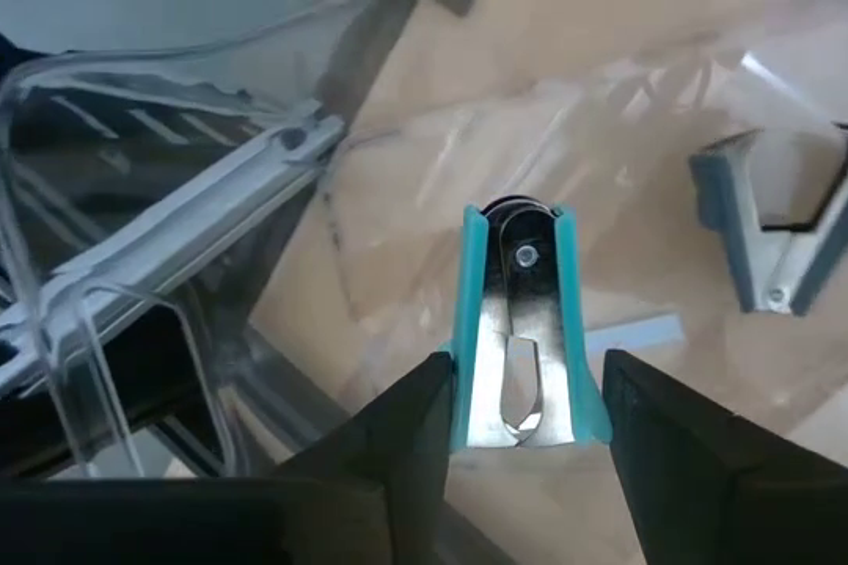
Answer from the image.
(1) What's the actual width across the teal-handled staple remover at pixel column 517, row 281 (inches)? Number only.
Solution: 1.0
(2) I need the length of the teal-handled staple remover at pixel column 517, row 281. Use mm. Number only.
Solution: 49
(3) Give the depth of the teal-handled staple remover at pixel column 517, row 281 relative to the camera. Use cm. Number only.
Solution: 10.0
